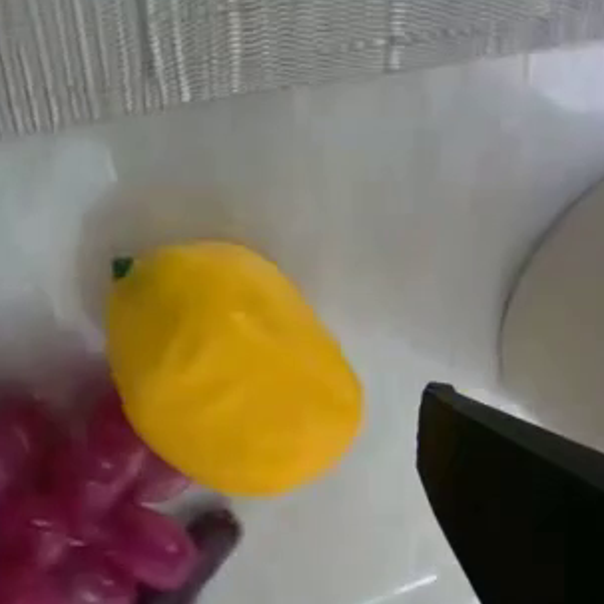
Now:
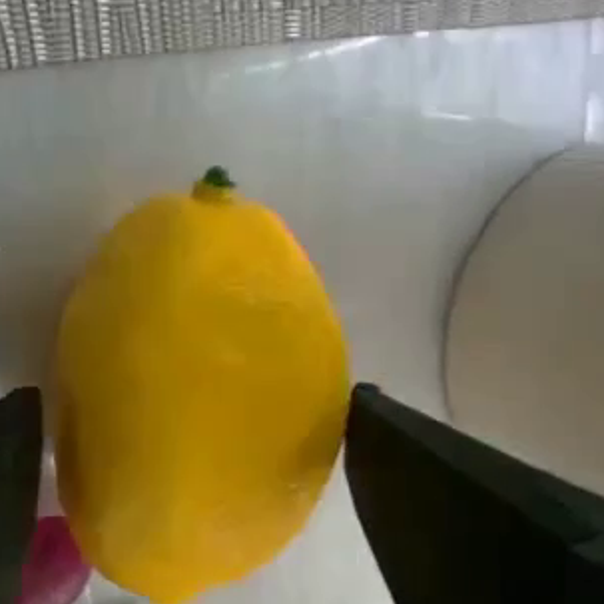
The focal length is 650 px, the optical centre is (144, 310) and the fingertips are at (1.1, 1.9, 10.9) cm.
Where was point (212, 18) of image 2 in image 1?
[323, 59]
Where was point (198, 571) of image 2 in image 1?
[275, 473]
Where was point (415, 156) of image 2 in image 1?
[497, 158]
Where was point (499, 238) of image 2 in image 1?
[564, 238]
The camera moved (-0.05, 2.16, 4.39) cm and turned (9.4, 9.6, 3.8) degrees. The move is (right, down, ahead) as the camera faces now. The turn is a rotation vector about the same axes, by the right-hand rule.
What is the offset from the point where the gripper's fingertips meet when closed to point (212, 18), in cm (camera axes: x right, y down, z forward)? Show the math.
Match in image 1: (323, 59)
Lens distortion: small
With the camera's turn undone = (323, 59) rotated by (-9.4, -9.6, -3.8) degrees = (192, 174)
Shift in y = 174 - 18 = 156 px
Pixels from centre = 174 - 310 = -136 px
Depth = (focal length · move down - pixels from centre · move ahead) / shift = (650 · 2.16 - (-136) · 4.39) / 156 = (1404 - (-597.04)) / 156 = 2001.04 / 156 = 12.8 cm
Right of the camera = (x - centre x) · depth / focal length = (212 - 144) · 12.8 / 650 = 1.3 cm
Down from the camera = (y - centre y) · depth / focal length = (18 - 310) · 12.8 / 650 = -5.8 cm
Offset = (right, down, depth) - fingertips = (1.3, -5.8, 12.8) - (1.1, 1.9, 10.9) = (0.2, -7.7, 1.9) cm
Between the fingers? no
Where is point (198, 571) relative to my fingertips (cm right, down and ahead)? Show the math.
Match in image 1: (275, 473)
Lens distortion: small, but the parallax is too slight for a reliable depth
Depth ≈ 9.9 cm
Right of the camera = (x - centre x) · depth / focal length = (198 - 144) · 9.9 / 650 = 0.8 cm
Down from the camera = (y - centre y) · depth / focal length = (571 - 310) · 9.9 / 650 = 4.0 cm
Offset = (right, down, depth) - fingertips = (0.8, 4.0, 9.9) - (1.1, 1.9, 10.9) = (-0.3, 2.1, -1.0) cm
Between the fingers? maybe
